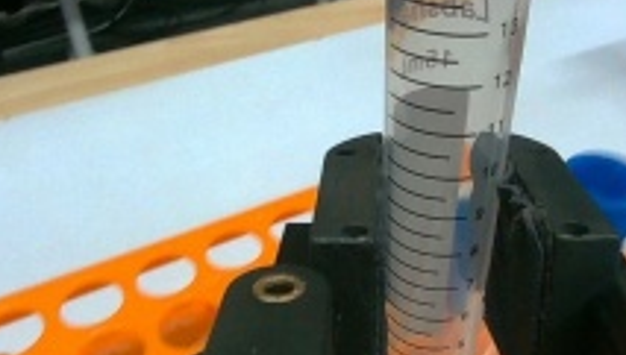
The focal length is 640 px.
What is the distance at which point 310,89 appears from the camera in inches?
15.30

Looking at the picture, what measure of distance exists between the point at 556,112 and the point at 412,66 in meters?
0.319

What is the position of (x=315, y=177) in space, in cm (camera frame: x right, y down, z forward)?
(0.2, 0.0, 31.9)

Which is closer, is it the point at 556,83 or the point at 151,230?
the point at 151,230

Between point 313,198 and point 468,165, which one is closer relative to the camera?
point 468,165

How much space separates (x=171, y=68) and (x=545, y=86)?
0.252m

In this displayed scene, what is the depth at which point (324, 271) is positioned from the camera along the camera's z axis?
71mm

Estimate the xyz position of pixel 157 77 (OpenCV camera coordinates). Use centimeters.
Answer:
(-10.4, -6.8, 44.5)

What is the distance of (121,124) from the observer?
365 millimetres

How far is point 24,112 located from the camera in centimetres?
41.3

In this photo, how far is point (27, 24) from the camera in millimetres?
1981

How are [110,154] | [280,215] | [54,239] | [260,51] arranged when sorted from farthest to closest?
[260,51]
[110,154]
[54,239]
[280,215]

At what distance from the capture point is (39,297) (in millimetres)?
199

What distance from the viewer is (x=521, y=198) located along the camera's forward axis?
0.075 meters

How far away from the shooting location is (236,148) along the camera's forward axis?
1.124ft

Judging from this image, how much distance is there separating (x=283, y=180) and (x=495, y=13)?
0.849 ft

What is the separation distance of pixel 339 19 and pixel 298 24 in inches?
1.37

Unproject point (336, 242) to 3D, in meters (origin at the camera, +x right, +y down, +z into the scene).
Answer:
(0.003, 0.007, 0.069)

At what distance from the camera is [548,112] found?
0.357 metres

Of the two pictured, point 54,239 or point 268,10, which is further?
point 268,10

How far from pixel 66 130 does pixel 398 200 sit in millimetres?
322

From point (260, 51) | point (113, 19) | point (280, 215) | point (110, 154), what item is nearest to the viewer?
point (280, 215)

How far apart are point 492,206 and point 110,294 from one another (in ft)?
0.692
